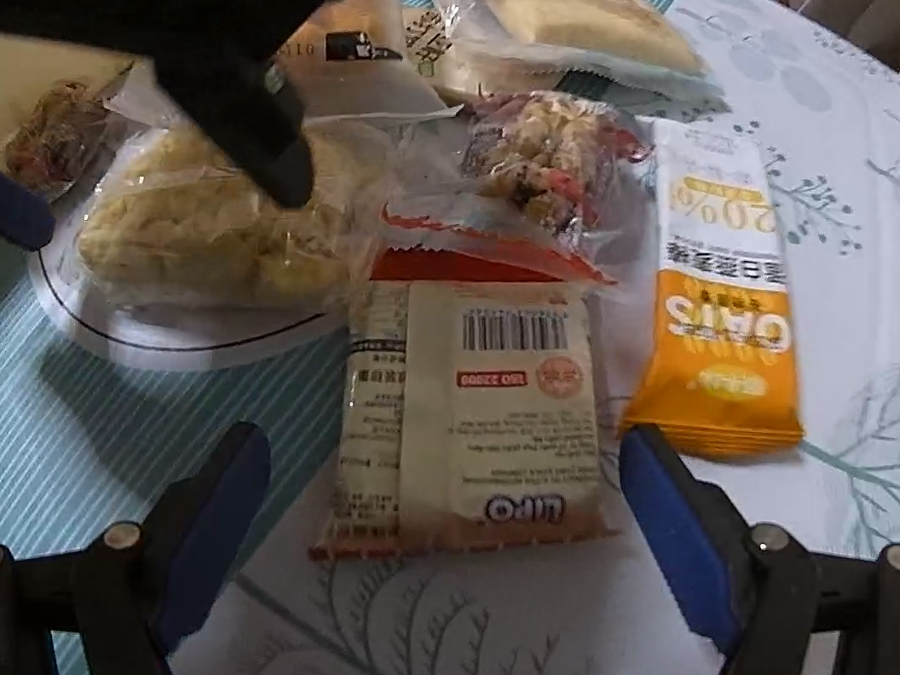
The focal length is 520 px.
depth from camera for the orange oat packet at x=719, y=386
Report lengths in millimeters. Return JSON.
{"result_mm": 117}
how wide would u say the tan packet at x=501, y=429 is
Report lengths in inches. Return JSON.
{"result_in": 1.8}
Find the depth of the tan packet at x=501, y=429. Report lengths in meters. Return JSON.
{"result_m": 0.117}
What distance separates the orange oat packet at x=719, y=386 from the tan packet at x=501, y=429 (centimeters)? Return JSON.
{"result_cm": 5.7}
